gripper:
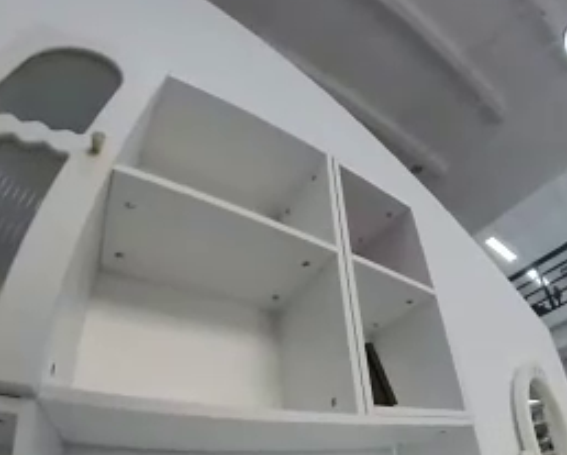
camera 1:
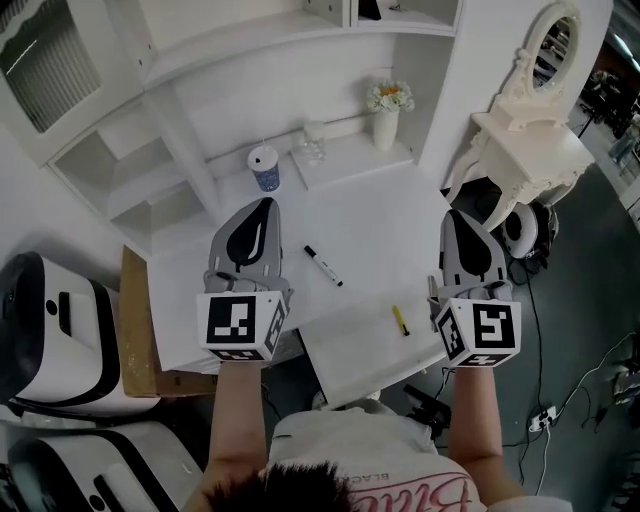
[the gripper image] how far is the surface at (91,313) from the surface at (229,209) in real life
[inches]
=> 12.0
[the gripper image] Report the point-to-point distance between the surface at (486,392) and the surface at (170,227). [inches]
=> 45.8
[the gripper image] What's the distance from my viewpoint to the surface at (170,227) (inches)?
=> 22.4
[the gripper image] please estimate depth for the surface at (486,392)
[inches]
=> 37.8
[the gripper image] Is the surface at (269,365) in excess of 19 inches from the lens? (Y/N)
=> Y
